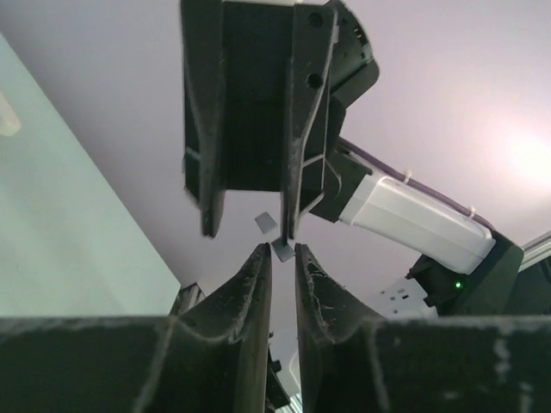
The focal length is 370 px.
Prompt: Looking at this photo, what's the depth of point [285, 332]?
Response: 456 mm

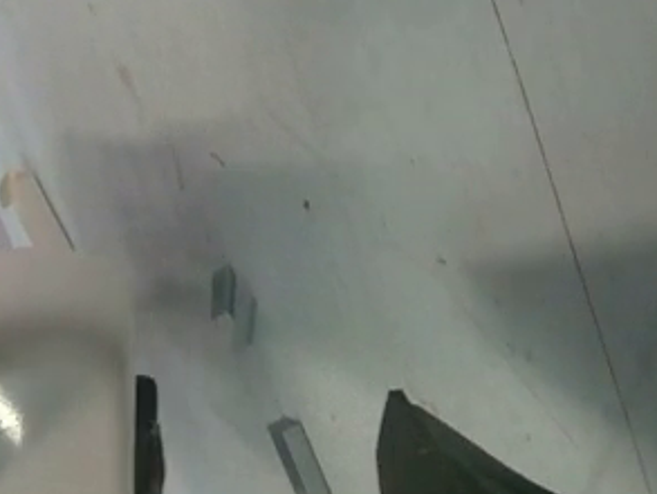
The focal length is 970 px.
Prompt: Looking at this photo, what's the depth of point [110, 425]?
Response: 140 mm

